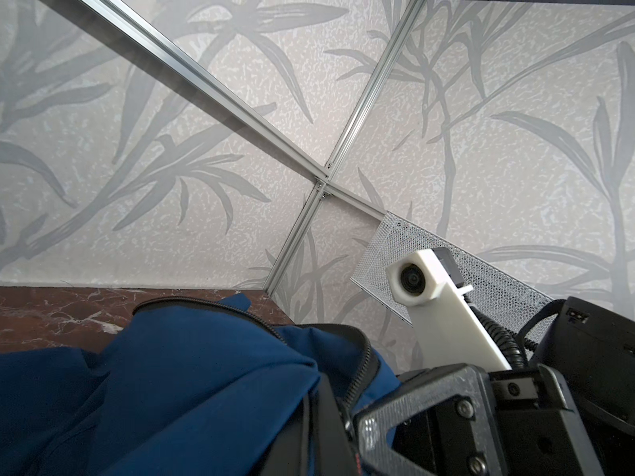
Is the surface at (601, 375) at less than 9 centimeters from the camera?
No
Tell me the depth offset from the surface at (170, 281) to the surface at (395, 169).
14.8 centimeters
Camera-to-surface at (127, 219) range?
48.3 centimeters
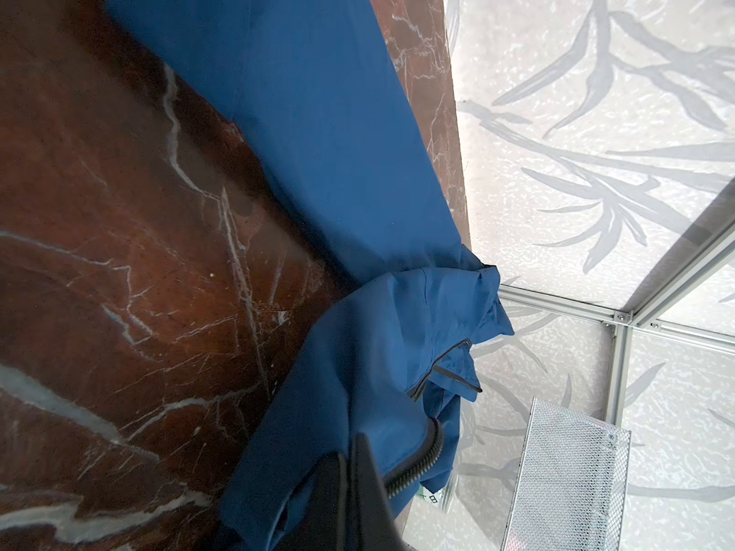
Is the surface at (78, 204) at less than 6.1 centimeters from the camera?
No
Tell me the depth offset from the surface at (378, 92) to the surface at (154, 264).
-6.1 centimeters
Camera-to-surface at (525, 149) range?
52.2 centimeters
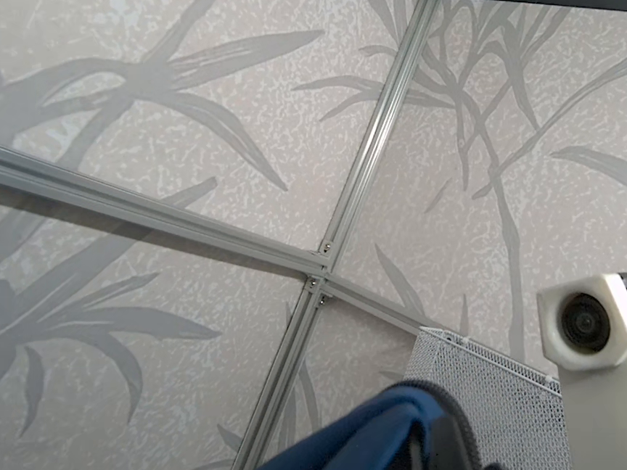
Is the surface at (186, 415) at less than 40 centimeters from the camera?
No
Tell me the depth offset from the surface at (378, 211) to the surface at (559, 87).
-16.8 centimeters
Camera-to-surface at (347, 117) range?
86.8 centimeters
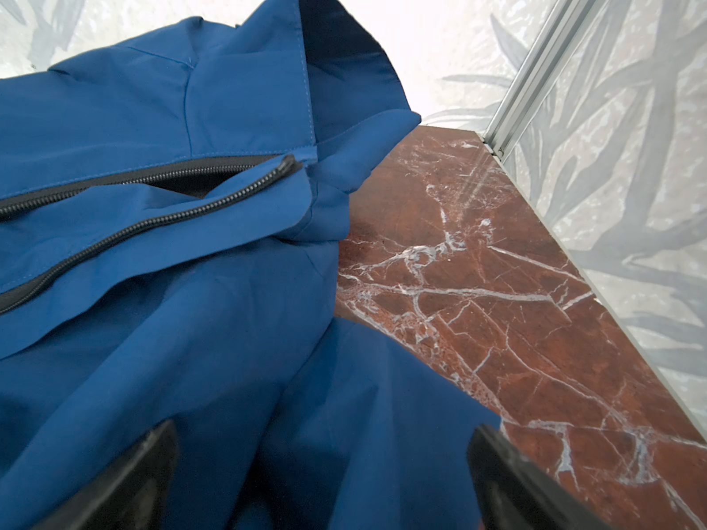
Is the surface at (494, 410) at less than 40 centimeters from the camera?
Yes
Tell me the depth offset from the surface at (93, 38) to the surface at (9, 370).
-19.8 centimeters
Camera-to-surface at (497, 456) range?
8.2 centimeters
